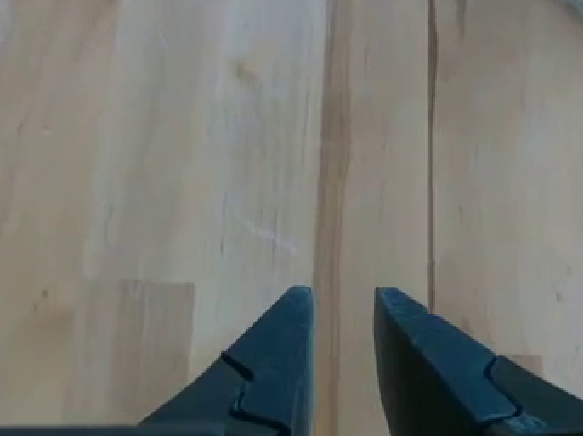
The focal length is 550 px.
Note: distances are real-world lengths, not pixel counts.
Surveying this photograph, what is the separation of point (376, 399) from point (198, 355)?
2.62 inches

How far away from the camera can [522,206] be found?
0.711ft

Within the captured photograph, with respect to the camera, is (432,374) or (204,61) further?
(204,61)

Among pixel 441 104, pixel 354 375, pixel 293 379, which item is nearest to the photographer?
pixel 293 379

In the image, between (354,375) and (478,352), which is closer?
(478,352)

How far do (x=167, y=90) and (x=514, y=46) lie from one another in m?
0.146

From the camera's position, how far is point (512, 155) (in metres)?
0.222

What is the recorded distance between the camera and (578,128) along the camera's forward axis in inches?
8.86

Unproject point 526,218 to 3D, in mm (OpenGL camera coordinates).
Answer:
(92, 0, -216)

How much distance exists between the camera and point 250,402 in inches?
2.47

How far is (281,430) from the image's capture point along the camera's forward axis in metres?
0.058

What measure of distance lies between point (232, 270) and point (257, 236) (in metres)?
0.016

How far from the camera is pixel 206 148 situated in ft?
0.722

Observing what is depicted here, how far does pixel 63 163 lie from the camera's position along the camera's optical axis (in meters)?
0.218

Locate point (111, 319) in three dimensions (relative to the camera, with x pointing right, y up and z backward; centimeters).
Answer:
(-6.6, -3.7, -20.4)

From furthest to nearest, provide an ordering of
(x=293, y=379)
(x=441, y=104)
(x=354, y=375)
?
(x=441, y=104) > (x=354, y=375) > (x=293, y=379)

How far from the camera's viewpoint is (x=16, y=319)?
20.4cm

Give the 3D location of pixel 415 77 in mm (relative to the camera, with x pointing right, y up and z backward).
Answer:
(51, 58, -229)

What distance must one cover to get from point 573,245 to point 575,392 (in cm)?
5.6

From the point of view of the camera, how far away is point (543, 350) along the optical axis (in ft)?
0.669

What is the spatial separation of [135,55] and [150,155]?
0.145 ft

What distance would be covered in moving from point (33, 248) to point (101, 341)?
0.044m
